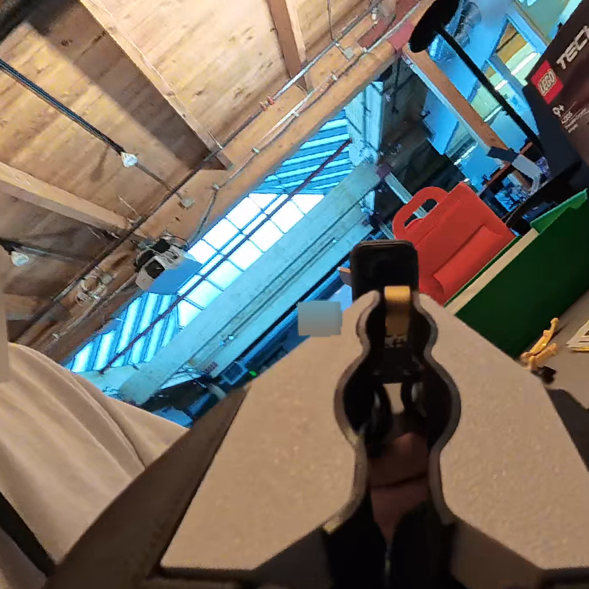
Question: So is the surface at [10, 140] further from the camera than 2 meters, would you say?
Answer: Yes

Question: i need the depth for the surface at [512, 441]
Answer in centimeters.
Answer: 7 centimeters

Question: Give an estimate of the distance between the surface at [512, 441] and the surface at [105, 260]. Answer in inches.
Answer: 229 inches

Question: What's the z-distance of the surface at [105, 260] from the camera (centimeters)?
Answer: 557 centimeters

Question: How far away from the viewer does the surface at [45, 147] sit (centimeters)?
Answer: 420 centimeters

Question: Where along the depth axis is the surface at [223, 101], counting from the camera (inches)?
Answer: 204 inches

